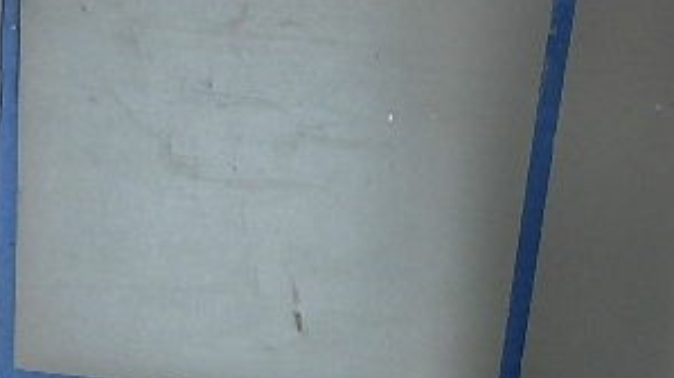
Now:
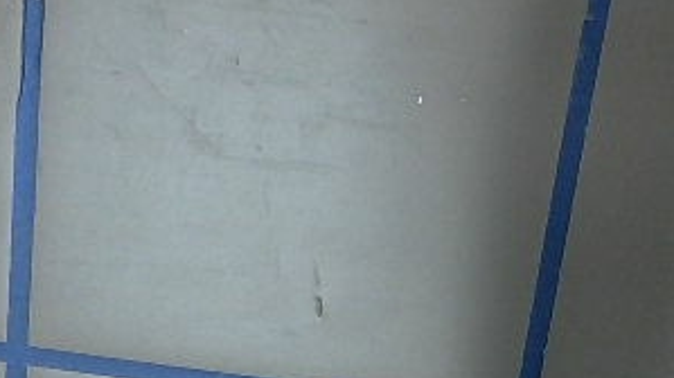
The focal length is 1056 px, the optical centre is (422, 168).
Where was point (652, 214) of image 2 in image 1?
[623, 223]
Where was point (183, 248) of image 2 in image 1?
[163, 269]
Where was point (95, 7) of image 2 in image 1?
[70, 36]
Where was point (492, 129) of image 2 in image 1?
[462, 144]
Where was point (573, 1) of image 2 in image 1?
[537, 16]
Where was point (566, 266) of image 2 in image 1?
[540, 277]
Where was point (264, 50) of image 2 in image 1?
[236, 73]
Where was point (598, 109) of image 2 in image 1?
[566, 121]
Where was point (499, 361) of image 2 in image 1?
[477, 371]
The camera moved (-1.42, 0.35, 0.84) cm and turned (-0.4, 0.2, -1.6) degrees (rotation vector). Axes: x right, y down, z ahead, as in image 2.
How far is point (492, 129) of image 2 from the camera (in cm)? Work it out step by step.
Same point in image 1: (462, 144)
Lens distortion: small
Without the rotation = (462, 144) rotated by (0.4, -0.2, 1.6) degrees = (459, 138)
Shift in x = 459 - 492 = -33 px
Pixels from centre = 459 - 422 = 37 px
Depth = (focal length * move right - pixels from centre * move ahead) / shift = (1056 * (-1.42) - 37 * 0.84) / (-33) = (-1499.52 - 31.08) / (-33) = -1530.6 / (-33) = 46.4 cm
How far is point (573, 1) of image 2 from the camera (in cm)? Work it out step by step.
Same point in image 1: (537, 16)
Lens distortion: small
Without the rotation = (537, 16) rotated by (0.4, -0.2, 1.6) degrees = (538, 12)
Shift in x = 538 - 573 = -35 px
Pixels from centre = 538 - 422 = 116 px
Depth = (focal length * move right - pixels from centre * move ahead) / shift = (1056 * (-1.42) - 116 * 0.84) / (-35) = (-1499.52 - 97.44) / (-35) = -1596.96 / (-35) = 45.6 cm
